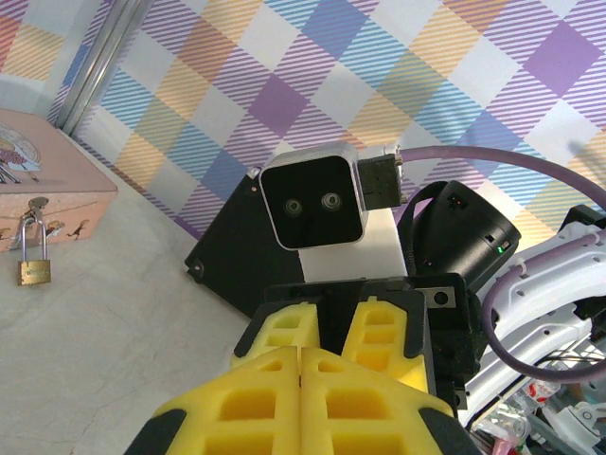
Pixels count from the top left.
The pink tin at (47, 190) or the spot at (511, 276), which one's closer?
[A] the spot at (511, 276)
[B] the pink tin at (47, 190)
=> [A]
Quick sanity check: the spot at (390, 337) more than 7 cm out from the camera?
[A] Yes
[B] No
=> [A]
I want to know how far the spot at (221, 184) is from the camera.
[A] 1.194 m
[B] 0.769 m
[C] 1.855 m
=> [B]
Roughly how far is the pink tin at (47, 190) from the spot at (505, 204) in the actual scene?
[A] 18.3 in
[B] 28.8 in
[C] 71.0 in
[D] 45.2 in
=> [B]
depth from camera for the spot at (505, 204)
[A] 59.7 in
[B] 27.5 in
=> [B]
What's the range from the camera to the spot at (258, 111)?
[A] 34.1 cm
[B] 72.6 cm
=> [B]
